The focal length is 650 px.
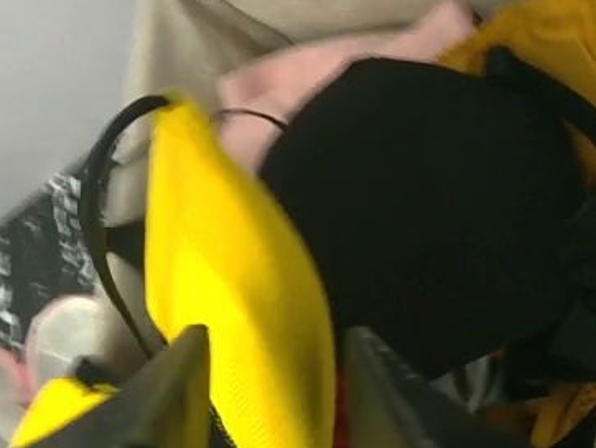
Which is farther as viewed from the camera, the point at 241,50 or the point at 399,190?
the point at 241,50

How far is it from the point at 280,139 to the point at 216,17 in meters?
0.127

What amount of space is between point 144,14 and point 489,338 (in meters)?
0.236

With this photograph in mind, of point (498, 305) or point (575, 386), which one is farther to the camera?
point (575, 386)

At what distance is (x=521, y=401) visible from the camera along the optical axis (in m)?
0.281

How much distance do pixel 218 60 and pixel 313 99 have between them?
11.7cm

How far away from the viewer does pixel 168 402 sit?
0.308 ft

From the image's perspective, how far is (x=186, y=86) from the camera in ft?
1.154

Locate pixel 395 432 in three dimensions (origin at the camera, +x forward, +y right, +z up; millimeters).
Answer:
(83, 13, -27)

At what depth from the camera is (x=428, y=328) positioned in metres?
0.221

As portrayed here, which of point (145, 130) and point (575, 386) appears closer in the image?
point (575, 386)

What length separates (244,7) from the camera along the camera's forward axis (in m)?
0.355

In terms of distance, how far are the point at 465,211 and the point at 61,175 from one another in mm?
515

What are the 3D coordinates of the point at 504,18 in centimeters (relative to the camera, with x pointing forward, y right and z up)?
(25.3, 7.9, 7.9)

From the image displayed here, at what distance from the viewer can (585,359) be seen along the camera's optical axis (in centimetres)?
20.6

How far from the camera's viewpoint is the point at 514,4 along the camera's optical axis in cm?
24.9

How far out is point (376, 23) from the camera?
1.149 feet
